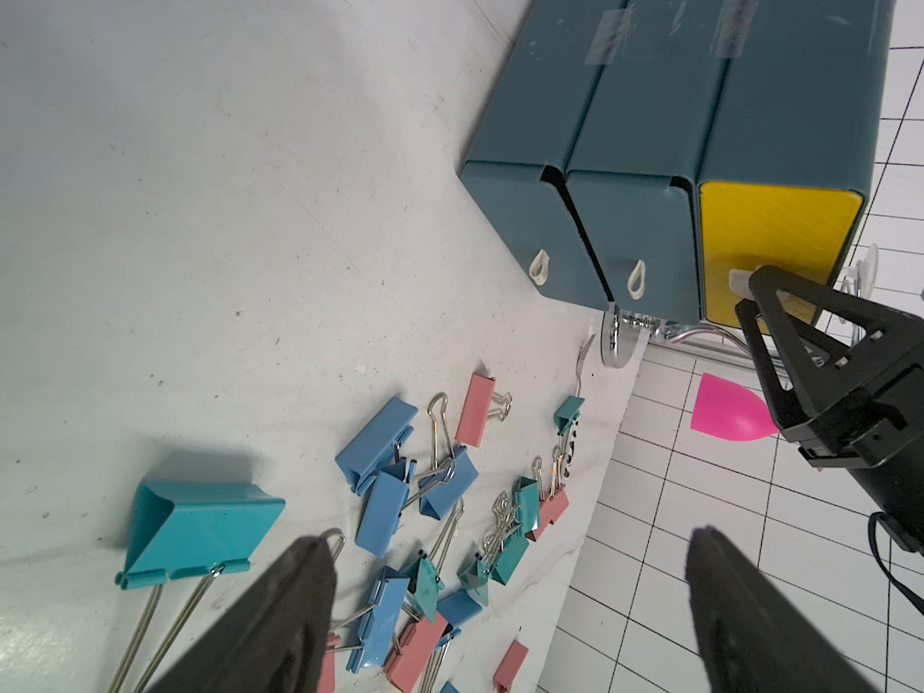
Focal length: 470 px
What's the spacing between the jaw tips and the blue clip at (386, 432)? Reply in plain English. The separation between the fingertips and the blue clip at (386, 432) measures 0.202 metres.
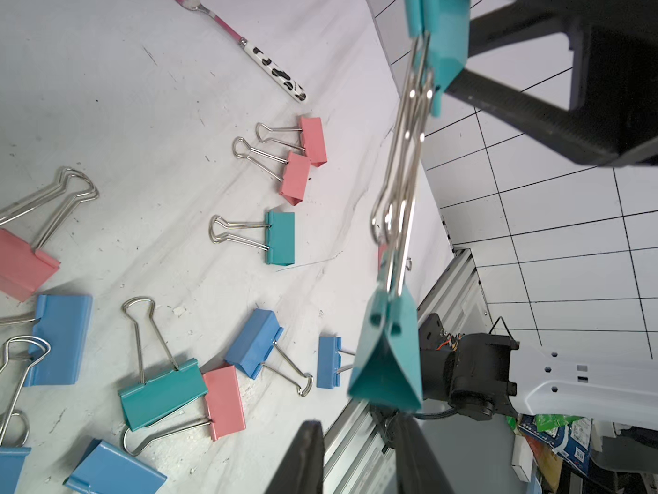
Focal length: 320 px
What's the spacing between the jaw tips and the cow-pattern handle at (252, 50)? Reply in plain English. The separation between the fingertips and the cow-pattern handle at (252, 50) measures 0.344 metres.
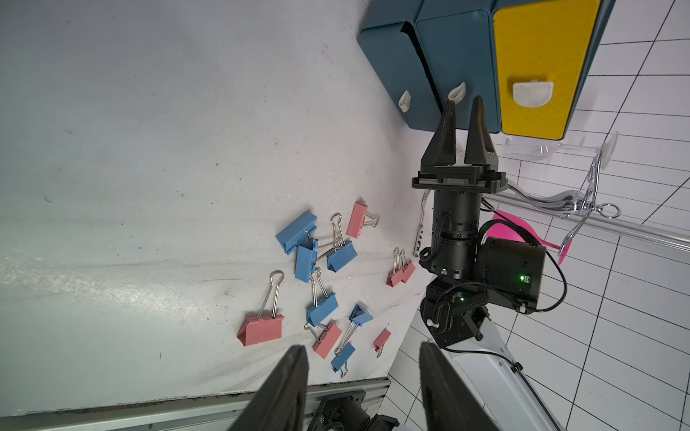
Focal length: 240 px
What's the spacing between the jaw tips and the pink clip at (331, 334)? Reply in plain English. The separation between the fingertips and the pink clip at (331, 334) measures 0.360 metres.
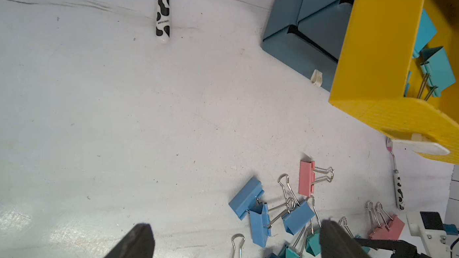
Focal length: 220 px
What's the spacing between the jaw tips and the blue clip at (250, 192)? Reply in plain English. The separation between the fingertips and the blue clip at (250, 192) measures 0.222 metres.
